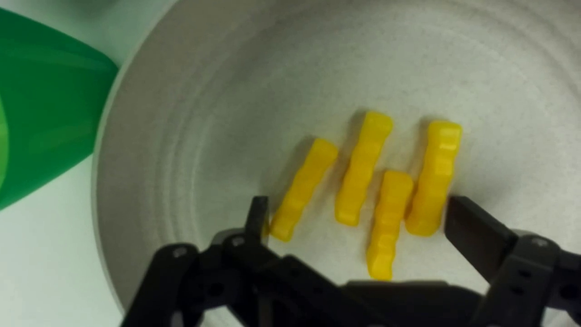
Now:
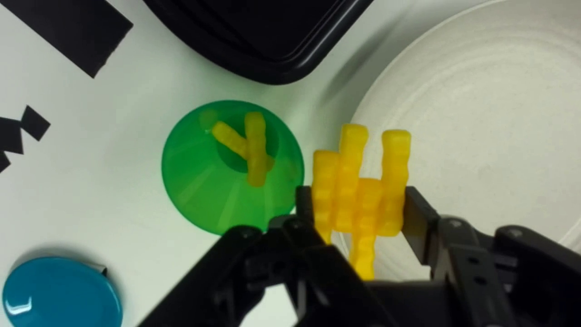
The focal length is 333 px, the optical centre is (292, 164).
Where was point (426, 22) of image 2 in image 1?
out of view
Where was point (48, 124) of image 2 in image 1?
out of view
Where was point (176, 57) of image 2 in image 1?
out of view
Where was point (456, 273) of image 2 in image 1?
on the gripper
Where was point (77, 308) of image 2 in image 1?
out of view
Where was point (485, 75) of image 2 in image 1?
out of view
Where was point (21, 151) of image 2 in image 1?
out of view
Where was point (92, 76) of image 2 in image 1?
out of view
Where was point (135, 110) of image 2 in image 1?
out of view
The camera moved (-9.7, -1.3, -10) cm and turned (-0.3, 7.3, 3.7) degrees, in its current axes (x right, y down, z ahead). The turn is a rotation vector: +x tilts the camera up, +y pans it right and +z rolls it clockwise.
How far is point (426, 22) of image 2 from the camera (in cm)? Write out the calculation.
Same point in image 1: out of view, so can't triangulate
Depth by eye ≈ 23.7 cm
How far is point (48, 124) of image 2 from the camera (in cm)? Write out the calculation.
Same point in image 1: out of view, so can't triangulate
Depth by eye ≈ 25.4 cm
